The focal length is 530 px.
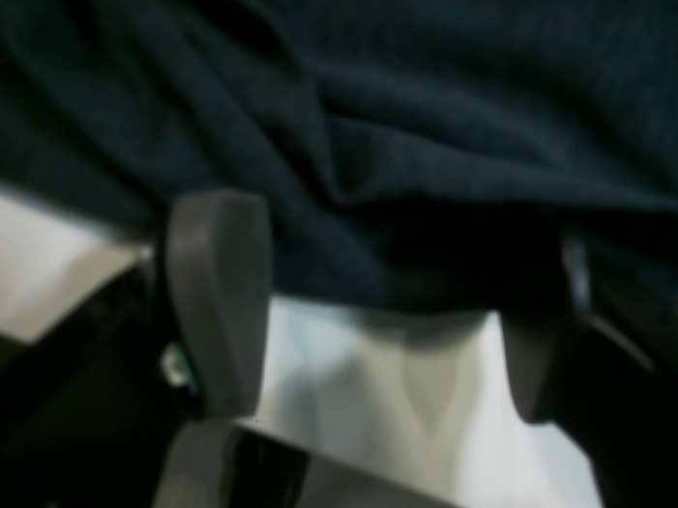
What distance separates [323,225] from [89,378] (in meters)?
0.06

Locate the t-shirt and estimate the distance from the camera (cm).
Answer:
(437, 72), 11.2 cm

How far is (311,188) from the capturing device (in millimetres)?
114

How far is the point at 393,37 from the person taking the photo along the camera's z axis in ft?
0.37

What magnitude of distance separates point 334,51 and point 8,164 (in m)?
0.08

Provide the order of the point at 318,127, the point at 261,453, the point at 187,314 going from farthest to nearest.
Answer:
the point at 261,453
the point at 318,127
the point at 187,314

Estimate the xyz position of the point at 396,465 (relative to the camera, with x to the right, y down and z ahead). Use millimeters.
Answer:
(14, 51, 124)

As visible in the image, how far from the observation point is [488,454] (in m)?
0.12

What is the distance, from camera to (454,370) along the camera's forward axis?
0.398 feet

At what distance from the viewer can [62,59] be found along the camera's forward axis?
125 millimetres

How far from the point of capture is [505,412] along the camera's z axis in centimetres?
11.8

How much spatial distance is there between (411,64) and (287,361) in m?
0.07

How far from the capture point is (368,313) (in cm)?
12.5

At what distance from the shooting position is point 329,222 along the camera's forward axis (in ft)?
0.37

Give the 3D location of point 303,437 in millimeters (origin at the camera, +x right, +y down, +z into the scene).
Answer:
(-9, 45, 130)

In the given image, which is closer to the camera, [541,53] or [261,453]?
[541,53]

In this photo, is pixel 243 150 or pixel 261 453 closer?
pixel 243 150

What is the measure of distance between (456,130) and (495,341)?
48 mm
